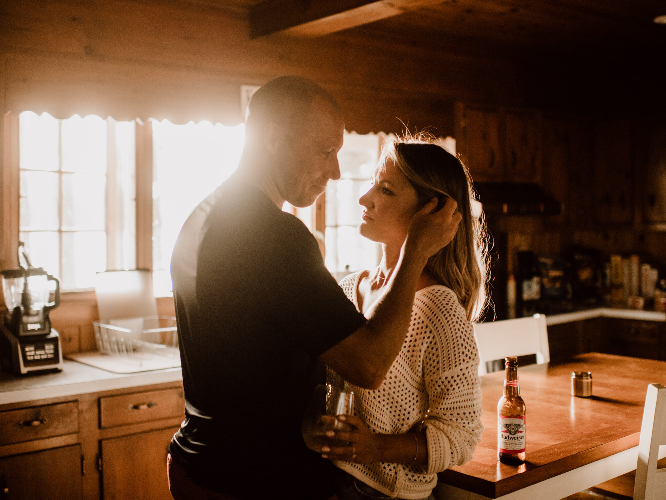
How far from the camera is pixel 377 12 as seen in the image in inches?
114

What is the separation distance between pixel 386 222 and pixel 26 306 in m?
1.92

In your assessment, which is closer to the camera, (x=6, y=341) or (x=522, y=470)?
(x=522, y=470)

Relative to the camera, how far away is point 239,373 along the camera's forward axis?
1.12 meters

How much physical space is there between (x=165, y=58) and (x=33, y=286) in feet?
3.92

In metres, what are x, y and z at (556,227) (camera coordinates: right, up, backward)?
(1.62, 0.16, -4.86)

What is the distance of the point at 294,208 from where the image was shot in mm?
3706

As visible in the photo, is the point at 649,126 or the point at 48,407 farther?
the point at 649,126

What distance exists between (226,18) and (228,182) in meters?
2.38

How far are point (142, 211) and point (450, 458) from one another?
99.6 inches

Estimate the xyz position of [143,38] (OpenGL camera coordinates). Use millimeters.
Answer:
(-869, 970, -3120)

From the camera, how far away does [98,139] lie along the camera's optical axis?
3.32 meters

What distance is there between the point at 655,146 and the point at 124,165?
3.60 m

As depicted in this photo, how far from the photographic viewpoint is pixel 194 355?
46.2 inches

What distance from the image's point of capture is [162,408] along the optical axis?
2783mm

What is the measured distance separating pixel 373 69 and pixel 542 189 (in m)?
1.60

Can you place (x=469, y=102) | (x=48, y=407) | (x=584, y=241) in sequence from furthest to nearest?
(x=584, y=241), (x=469, y=102), (x=48, y=407)

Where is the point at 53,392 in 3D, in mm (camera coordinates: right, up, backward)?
(-1023, -521, -2517)

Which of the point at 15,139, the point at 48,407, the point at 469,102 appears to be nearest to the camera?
the point at 48,407

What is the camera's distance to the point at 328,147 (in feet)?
4.15

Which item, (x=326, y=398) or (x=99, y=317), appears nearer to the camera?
(x=326, y=398)

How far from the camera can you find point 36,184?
10.3 ft

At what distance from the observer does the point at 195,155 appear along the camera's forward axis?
359 centimetres
